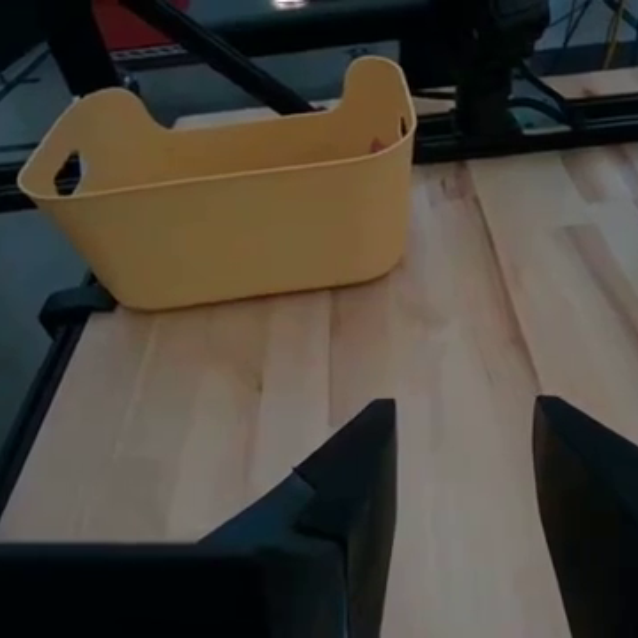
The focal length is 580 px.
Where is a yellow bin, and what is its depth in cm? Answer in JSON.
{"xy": [236, 211], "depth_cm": 38.6}
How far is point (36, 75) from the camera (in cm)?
324.1
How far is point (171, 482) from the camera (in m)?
0.35
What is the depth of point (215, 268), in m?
0.42
